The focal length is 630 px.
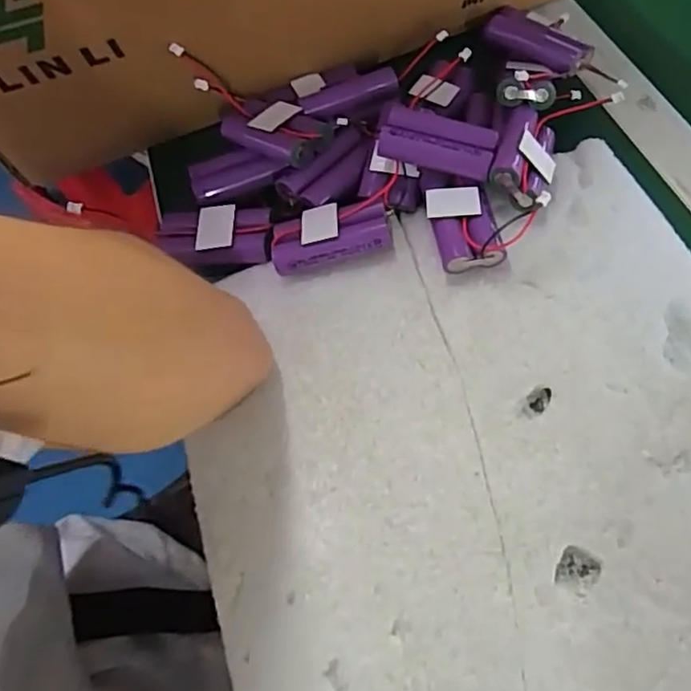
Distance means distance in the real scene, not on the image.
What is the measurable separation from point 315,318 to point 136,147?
0.191m

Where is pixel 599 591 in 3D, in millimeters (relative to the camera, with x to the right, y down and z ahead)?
(110, 101, 275)

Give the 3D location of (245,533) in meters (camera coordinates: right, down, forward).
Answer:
(-0.040, 0.080, 0.319)

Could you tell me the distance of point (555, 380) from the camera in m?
0.310

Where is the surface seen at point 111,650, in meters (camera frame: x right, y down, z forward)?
(-0.122, 0.161, 0.421)

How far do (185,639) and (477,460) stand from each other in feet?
0.793

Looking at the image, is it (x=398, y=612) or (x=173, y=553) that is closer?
(x=398, y=612)

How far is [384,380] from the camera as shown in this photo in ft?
1.079

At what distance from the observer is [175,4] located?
0.349 m

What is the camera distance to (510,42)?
382 mm

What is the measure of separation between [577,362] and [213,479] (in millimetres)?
186

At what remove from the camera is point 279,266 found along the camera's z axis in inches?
14.17

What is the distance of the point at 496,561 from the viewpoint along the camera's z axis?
287 mm

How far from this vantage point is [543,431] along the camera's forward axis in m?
0.303

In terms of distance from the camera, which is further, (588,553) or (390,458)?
(390,458)

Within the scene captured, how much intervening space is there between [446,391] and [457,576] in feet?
0.268

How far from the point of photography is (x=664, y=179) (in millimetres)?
353

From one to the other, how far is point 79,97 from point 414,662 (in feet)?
1.145

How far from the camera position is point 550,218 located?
1.132 ft

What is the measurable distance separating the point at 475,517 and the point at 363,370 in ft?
0.294

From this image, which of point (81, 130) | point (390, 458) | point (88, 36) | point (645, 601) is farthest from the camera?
point (81, 130)

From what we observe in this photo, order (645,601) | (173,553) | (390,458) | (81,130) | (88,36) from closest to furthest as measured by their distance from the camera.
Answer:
(645,601)
(390,458)
(88,36)
(81,130)
(173,553)

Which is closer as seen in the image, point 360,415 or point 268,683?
point 268,683
